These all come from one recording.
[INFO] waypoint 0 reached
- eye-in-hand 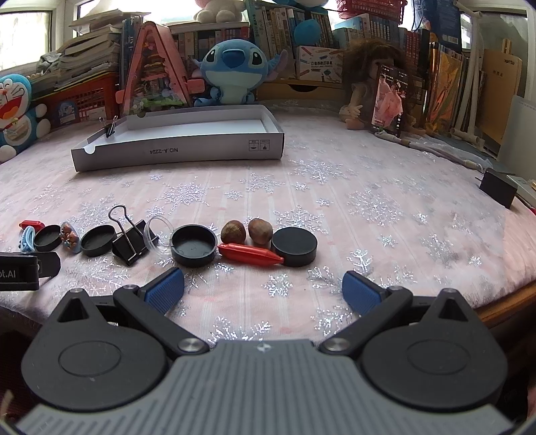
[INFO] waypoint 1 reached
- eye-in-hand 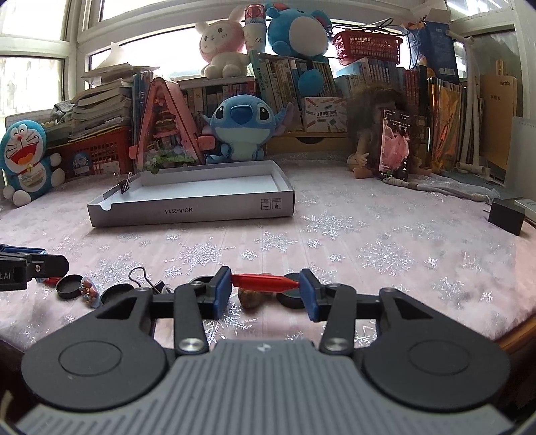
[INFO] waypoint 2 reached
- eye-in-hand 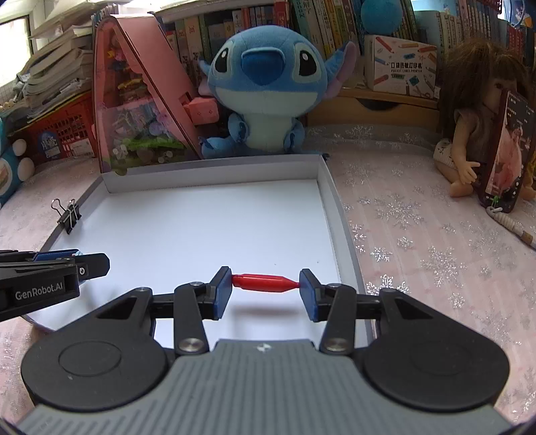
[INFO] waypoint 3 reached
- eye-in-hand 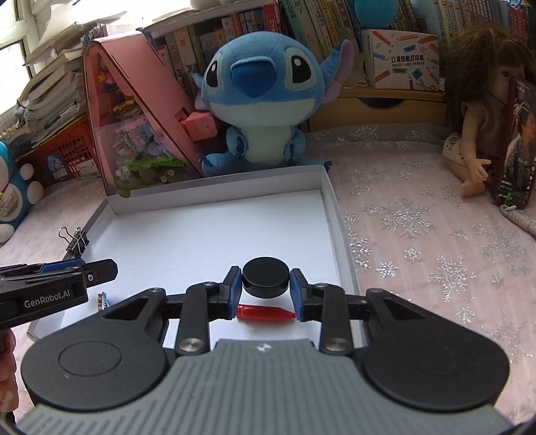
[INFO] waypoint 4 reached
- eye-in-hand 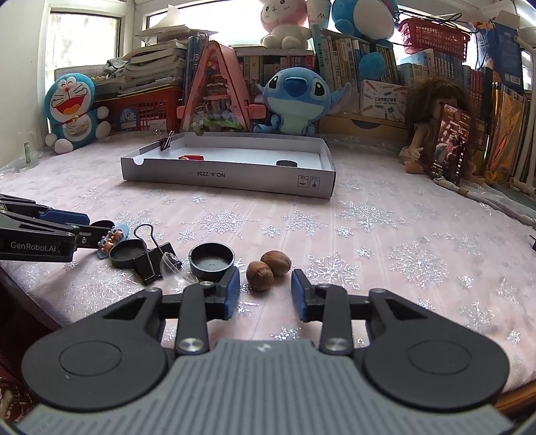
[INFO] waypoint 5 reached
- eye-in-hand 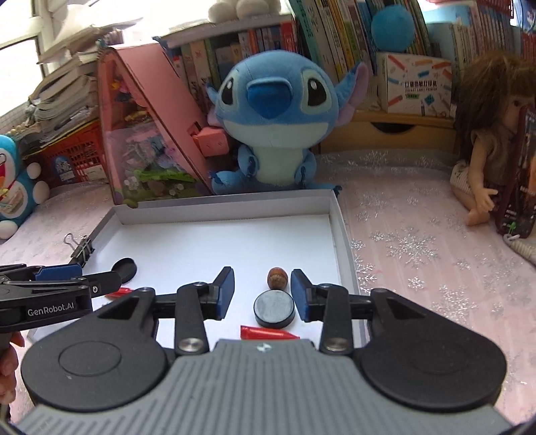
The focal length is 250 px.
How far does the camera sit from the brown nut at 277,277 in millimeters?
208

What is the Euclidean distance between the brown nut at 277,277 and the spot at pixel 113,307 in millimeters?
154

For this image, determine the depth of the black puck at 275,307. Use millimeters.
191

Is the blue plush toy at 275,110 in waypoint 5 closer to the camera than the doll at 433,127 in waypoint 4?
yes

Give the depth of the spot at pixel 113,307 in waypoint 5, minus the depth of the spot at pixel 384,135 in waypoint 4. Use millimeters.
-491

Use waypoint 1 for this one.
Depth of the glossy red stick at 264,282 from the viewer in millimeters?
131

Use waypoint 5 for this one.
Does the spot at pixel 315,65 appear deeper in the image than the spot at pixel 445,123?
no

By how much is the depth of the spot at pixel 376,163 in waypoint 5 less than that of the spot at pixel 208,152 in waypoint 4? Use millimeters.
140

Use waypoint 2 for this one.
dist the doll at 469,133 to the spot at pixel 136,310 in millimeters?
415

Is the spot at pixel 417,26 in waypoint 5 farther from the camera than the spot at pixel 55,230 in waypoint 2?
yes

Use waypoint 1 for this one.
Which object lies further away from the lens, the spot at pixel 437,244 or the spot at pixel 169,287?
spot at pixel 437,244

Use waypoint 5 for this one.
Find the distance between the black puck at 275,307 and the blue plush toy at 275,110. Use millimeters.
190

